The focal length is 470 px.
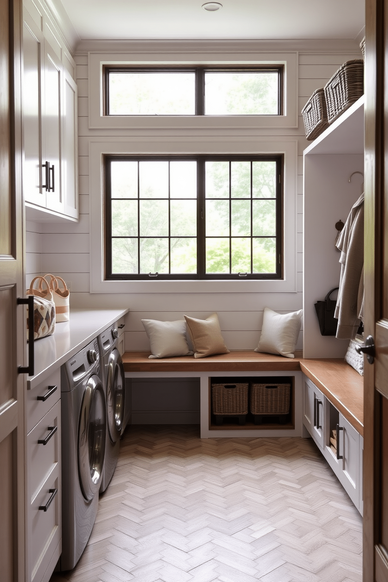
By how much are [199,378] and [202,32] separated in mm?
2741

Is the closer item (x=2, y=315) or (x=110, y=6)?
(x=2, y=315)

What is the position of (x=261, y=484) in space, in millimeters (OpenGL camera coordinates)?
(398, -1133, -2789)

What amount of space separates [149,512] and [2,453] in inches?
58.9

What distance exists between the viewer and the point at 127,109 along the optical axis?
3961mm

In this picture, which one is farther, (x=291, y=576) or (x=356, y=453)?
(x=356, y=453)

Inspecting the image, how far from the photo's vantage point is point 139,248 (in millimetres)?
4008

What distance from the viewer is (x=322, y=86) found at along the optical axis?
3893mm

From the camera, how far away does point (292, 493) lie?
105 inches

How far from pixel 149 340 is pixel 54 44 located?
2246mm

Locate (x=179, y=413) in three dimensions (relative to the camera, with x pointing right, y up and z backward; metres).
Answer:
(-0.12, -1.02, -3.96)

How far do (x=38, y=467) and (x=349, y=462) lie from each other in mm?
1609

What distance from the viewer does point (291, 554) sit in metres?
2.10

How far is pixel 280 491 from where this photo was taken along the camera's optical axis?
2688mm

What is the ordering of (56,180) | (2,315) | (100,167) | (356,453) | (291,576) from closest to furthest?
(2,315)
(291,576)
(356,453)
(56,180)
(100,167)

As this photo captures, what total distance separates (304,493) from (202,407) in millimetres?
1056

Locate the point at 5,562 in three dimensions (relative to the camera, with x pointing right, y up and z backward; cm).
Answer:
(-49, -70, -123)

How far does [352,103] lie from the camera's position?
2.51 m

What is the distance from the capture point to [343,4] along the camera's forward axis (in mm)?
3236

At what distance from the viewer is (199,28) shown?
3.59 m

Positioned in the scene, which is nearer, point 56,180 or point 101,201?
point 56,180

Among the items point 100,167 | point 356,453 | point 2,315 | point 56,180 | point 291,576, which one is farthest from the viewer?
point 100,167

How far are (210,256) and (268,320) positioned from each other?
73 cm
